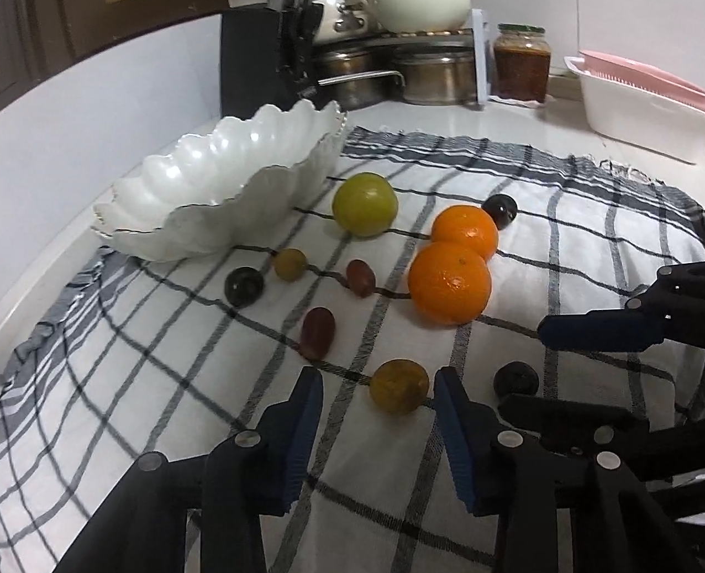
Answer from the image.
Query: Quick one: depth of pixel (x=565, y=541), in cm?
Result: ~8.9 cm.
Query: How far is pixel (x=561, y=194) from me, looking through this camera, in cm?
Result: ~25.8 cm.
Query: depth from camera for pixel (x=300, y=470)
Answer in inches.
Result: ~3.2 in.
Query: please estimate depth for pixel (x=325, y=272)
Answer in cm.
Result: ~23.9 cm.
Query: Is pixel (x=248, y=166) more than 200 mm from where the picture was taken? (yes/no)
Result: Yes.
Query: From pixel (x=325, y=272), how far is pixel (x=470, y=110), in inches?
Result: ~16.0 in.
